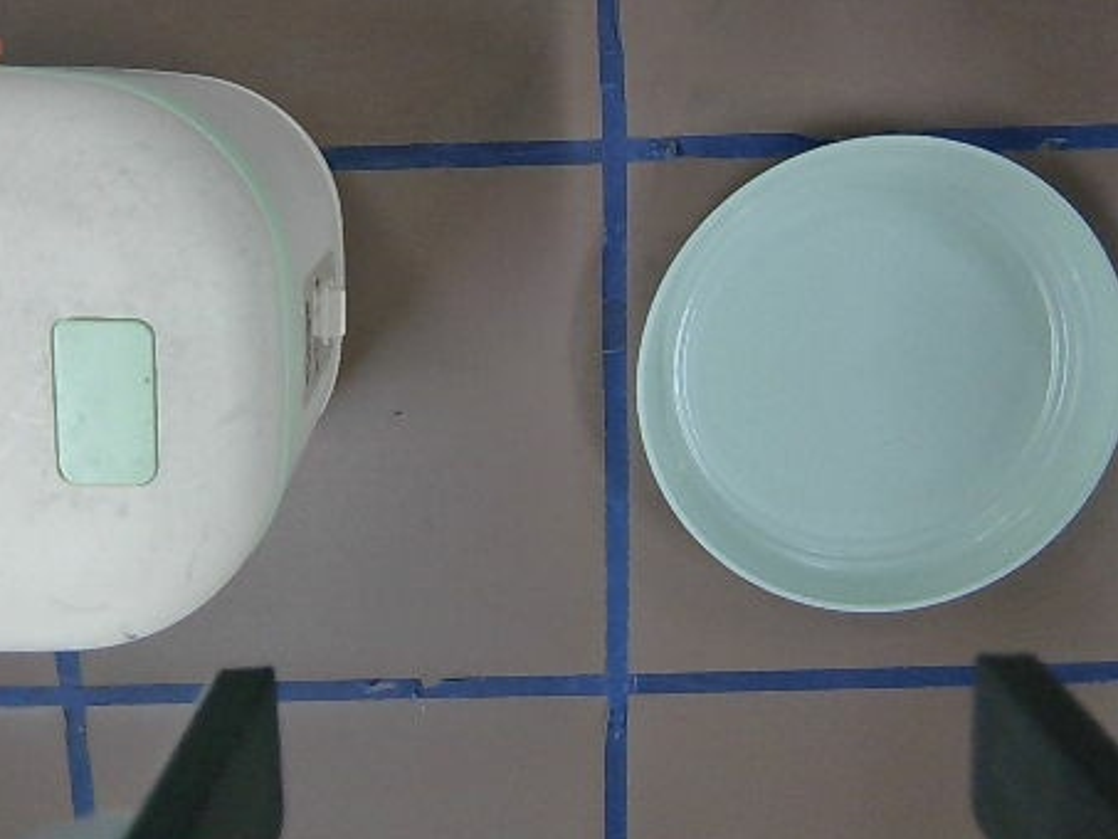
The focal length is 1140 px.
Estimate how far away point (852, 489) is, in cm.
48.6
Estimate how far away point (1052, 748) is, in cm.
12.4
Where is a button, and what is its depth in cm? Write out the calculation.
Pixel: (102, 356)
Edges: (104, 319), (104, 484)
Apparent size = 484 − 319 = 165 px
Actual size ≈ 4.5 cm
Distance from the camera = focal length × actual size ÷ apparent size = 1140 × 4.5 ÷ 165 = 31.1 cm
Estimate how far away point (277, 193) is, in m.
0.345
